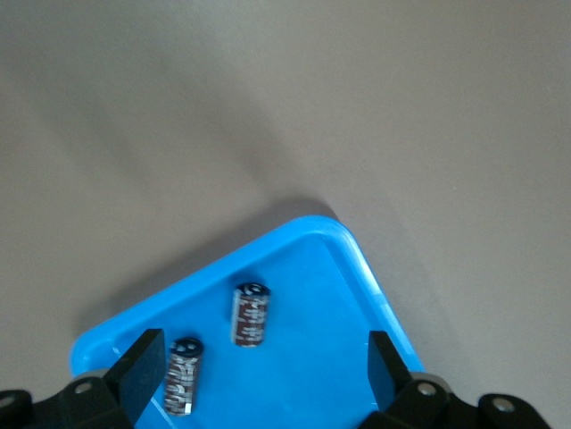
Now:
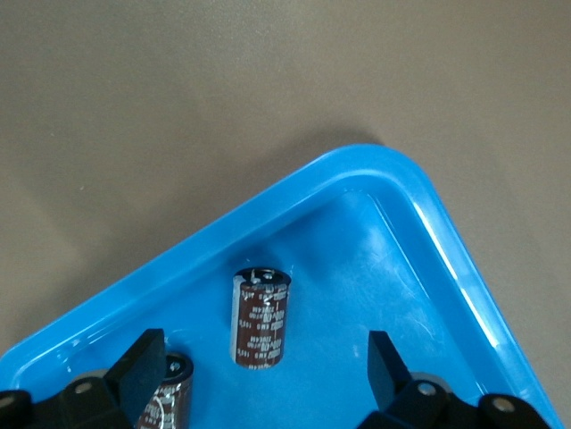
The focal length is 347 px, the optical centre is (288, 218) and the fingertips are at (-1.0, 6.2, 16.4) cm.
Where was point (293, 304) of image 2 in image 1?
[271, 306]
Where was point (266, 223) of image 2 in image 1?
[255, 259]
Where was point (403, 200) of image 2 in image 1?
[340, 250]
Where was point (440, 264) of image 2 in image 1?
[361, 288]
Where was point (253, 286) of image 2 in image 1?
[247, 296]
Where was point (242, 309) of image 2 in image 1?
[239, 310]
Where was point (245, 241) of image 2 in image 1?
[243, 269]
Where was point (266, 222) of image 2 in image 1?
[255, 259]
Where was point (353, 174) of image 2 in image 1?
[310, 232]
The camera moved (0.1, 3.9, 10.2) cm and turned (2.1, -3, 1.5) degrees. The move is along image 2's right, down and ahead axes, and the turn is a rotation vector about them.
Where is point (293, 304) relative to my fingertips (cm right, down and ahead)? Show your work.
Same point in image 1: (271, 306)
Lens distortion: small
Corrected for the turn = (271, 306) rotated by (-2.1, 3, -1.5) degrees = (292, 320)
Disparity in y = 320 - 304 = 16 px
Pixels from centre = 320 - 218 = 102 px
Depth = (focal length * move down - pixels from centre * move ahead) / disparity = (347 * 3.9 - 102 * 10.2) / 16 = (1353.3 - 1040.4) / 16 = 312.9 / 16 = 19.6 cm
Right of the camera = (x - centre x) * depth / focal length = (293 - 288) * 19.6 / 347 = 0.3 cm
Down from the camera = (y - centre y) * depth / focal length = (304 - 218) * 19.6 / 347 = 4.9 cm
Offset = (right, down, depth) - fingertips = (0.3, 4.9, 19.6) - (-1.0, 6.2, 16.4) = (1.3, -1.3, 3.2) cm
Would the fingertips close on that exact spot? no
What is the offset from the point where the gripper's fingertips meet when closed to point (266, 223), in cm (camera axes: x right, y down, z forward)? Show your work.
Same point in image 1: (255, 259)
Lens distortion: small
Corrected for the turn = (255, 259) rotated by (-2.1, 3, -1.5) degrees = (274, 272)
Disparity in y = 272 - 223 = 49 px
Pixels from centre = 272 - 218 = 54 px
Depth = (focal length * move down - pixels from centre * move ahead) / disparity = (347 * 3.9 - 54 * 10.2) / 49 = (1353.3 - 550.8) / 49 = 802.5 / 49 = 16.4 cm
Right of the camera = (x - centre x) * depth / focal length = (266 - 288) * 16.4 / 347 = -1.0 cm
Down from the camera = (y - centre y) * depth / focal length = (223 - 218) * 16.4 / 347 = 0.2 cm
Offset = (right, down, depth) - fingertips = (-1.0, 0.2, 16.4) - (-1.0, 6.2, 16.4) = (0.0, -6.0, 0.0) cm
Would the fingertips close on that exact spot? no
